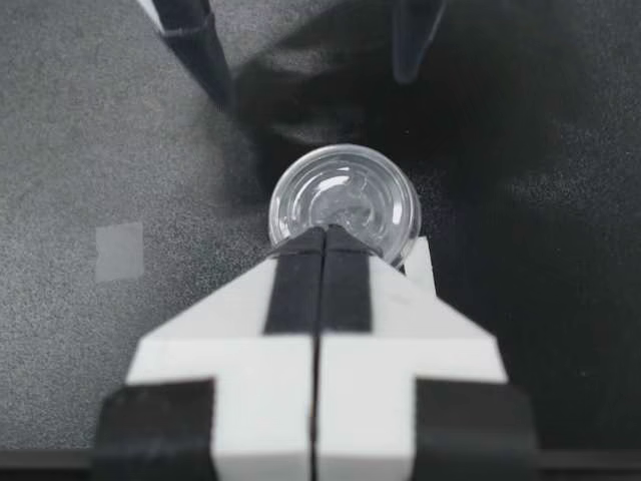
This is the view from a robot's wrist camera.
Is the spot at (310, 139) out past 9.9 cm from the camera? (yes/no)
Yes.
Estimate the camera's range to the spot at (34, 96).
About 26.0 cm.
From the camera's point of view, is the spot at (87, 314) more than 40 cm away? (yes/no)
No.
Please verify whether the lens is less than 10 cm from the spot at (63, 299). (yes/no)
No.
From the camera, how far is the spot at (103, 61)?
About 25.8 cm.
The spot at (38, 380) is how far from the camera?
About 23.1 cm.
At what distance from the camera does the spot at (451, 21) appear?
About 23.7 cm.
